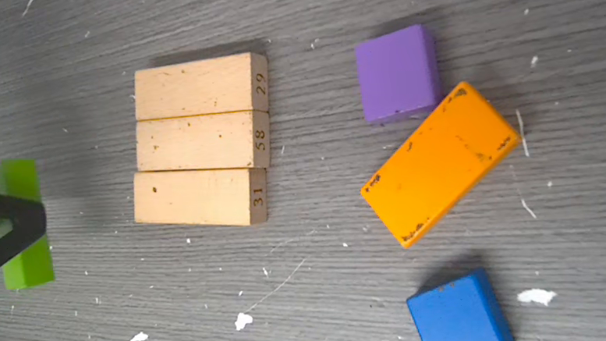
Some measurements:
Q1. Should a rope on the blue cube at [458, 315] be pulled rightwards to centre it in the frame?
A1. No

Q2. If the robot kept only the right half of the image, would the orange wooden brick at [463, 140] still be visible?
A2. Yes

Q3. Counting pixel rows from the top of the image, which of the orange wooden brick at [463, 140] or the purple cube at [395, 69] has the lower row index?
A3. The purple cube

